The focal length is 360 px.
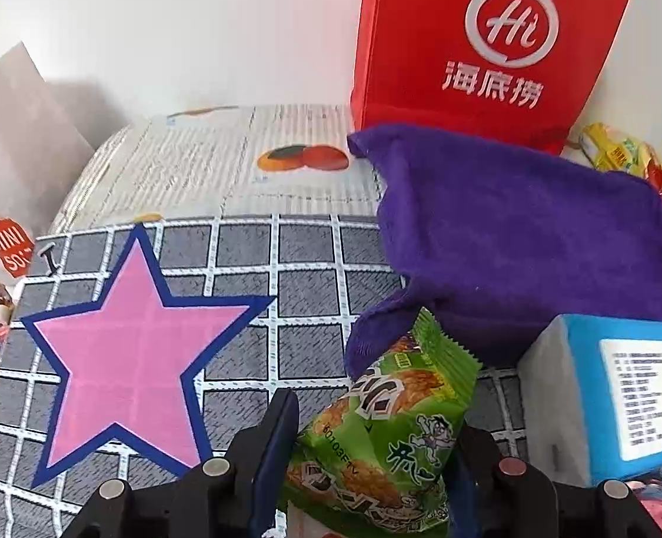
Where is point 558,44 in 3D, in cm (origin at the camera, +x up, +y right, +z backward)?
(20.5, 19.0, -22.5)

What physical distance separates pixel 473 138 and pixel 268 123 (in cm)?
21.1

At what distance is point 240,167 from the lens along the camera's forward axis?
1.021 feet

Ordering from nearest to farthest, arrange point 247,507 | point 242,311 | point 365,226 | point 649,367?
point 247,507, point 649,367, point 242,311, point 365,226

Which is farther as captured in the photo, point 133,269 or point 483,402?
point 133,269

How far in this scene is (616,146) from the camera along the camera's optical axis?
0.341 meters

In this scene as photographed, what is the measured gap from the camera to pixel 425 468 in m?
0.078

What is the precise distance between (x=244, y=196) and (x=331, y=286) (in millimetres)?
113

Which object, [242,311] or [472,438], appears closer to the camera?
[472,438]

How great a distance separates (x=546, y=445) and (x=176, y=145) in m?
0.396

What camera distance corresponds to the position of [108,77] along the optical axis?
1.098 feet

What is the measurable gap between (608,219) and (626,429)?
27.2cm

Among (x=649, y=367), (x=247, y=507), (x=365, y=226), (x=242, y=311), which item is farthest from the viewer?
(x=365, y=226)

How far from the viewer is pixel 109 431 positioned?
15.9cm

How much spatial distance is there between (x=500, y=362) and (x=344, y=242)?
13.0 centimetres

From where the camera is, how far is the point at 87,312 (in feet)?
0.673

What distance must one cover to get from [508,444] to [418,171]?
0.719 ft

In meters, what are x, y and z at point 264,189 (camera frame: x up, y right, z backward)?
(0.066, -0.055, -0.289)

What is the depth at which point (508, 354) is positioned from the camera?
0.184m

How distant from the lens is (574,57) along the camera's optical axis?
232 millimetres

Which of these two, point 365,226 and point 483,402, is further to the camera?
point 365,226

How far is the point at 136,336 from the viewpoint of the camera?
0.649 ft

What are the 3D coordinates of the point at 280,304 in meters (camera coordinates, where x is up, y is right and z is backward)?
(-0.021, -0.031, -0.217)
